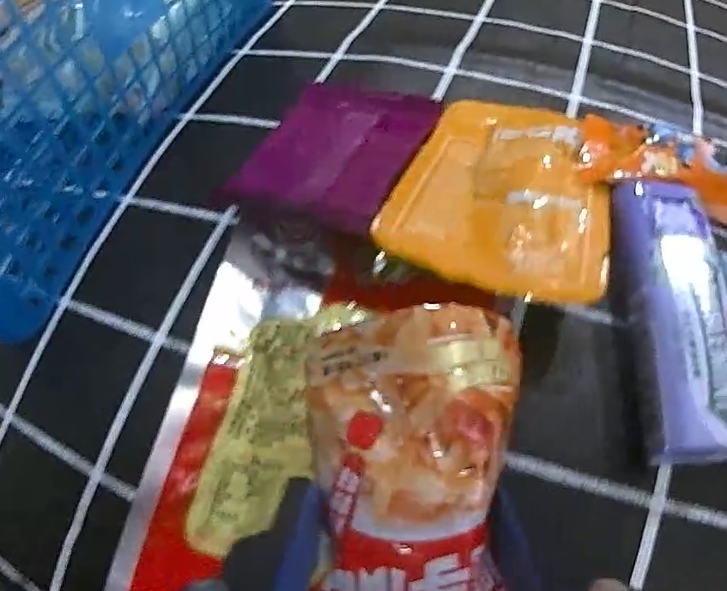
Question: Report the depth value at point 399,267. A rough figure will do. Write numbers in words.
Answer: fifteen centimetres

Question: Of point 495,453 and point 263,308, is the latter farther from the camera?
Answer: yes

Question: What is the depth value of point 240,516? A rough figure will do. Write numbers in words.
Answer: twelve centimetres

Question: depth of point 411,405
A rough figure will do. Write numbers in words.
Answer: eleven centimetres

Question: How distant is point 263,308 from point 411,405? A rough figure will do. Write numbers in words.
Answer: six centimetres

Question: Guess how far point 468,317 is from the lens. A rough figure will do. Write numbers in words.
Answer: twelve centimetres

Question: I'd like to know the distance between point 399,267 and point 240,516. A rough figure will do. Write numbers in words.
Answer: eight centimetres

